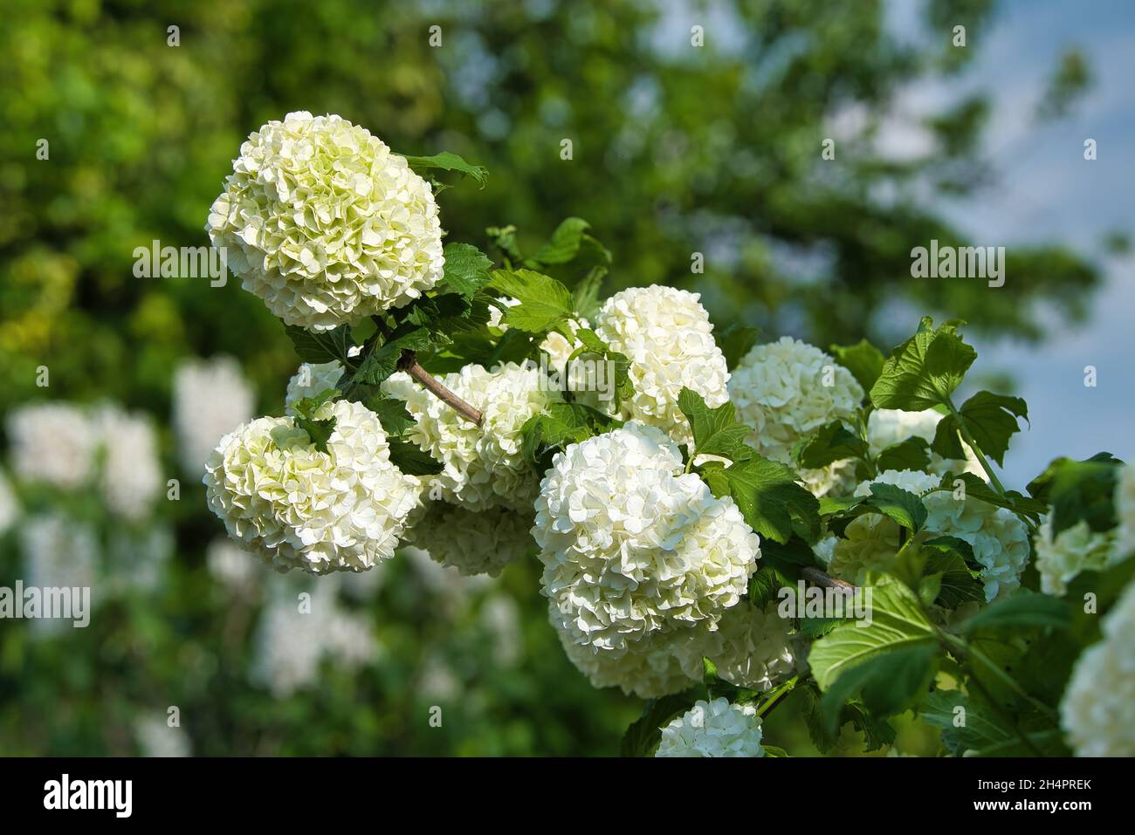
The camera is separated from the green stem at pixel 975,449 by 593mm.
Along the camera's viewing axis, pixel 354,157 is 554mm out.
The z-distance from the camera to the white flower ball at pixel 326,223 is 546mm.
